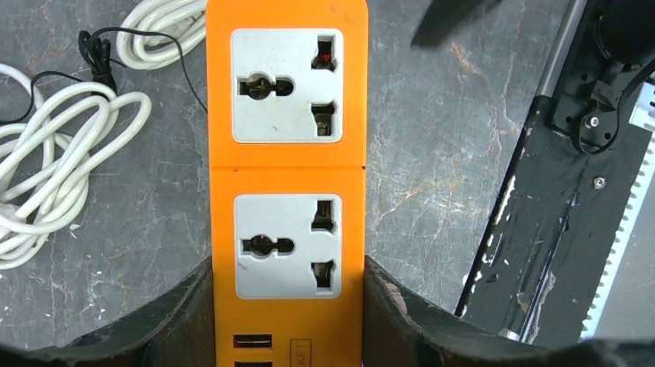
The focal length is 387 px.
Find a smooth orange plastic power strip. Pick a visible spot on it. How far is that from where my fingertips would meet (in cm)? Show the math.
Where the fingertips would meet: pixel (289, 262), depth ≈ 14.9 cm
Smooth orange plastic power strip: pixel (285, 169), depth ≈ 11.7 cm
Forward = object depth - fingertip depth = 11.7 - 14.9 = -3.2 cm
Right of the fingertips ≈ -0.1 cm
Down from the fingertips ≈ -3.2 cm
Straight-line distance = sqrt(forward^2 + right^2 + down^2) = sqrt((-3.2)^2 + (-0.1)^2 + (-3.2)^2) = 4.5 cm
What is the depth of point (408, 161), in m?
0.334
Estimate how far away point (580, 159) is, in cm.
34.6
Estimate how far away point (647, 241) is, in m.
0.354
